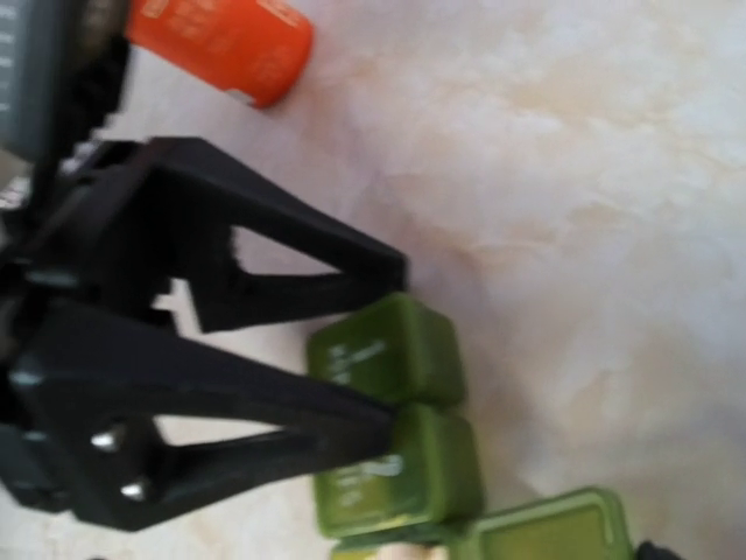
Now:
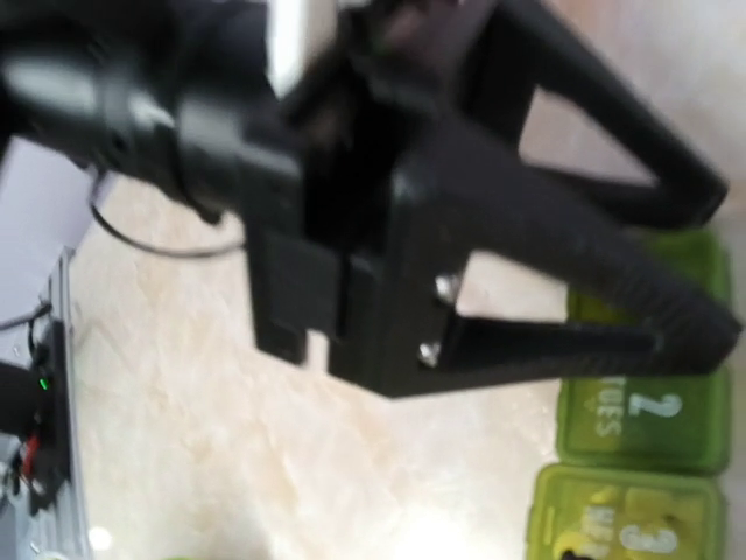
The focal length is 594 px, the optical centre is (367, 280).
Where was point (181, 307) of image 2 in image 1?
hidden
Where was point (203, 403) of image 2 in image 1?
[84, 541]
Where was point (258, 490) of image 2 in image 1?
out of view
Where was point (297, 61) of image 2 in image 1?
out of view
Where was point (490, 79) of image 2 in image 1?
[199, 201]
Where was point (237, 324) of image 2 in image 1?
hidden
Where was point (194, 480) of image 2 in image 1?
out of view
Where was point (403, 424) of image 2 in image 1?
[232, 525]
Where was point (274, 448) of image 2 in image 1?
out of view
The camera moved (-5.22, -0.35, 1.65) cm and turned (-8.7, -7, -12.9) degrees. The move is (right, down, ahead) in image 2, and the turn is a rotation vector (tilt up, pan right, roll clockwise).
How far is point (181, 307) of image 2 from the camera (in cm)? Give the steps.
Same point in image 1: hidden, so can't triangulate
Depth ≈ 36.8 cm
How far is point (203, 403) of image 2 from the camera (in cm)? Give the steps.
Same point in image 1: (84, 541)
Lens distortion: too large to triangulate
Depth ≈ 31.1 cm
